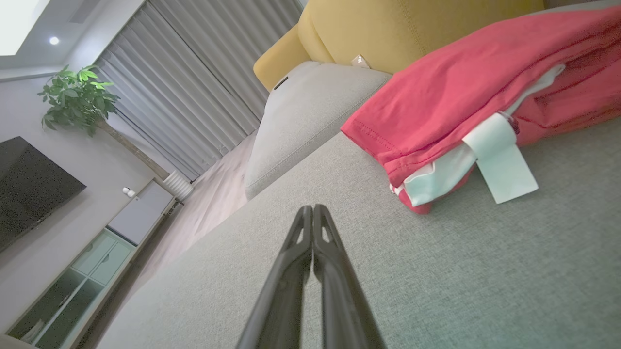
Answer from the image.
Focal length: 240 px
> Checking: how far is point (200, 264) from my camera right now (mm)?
about 390 millimetres
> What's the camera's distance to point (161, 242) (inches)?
about 95.8 inches
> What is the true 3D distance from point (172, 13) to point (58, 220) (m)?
about 2.793 metres
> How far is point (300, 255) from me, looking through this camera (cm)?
about 7.9 centimetres
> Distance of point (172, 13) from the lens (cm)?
about 300.0 centimetres
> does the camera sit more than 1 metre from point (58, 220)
yes
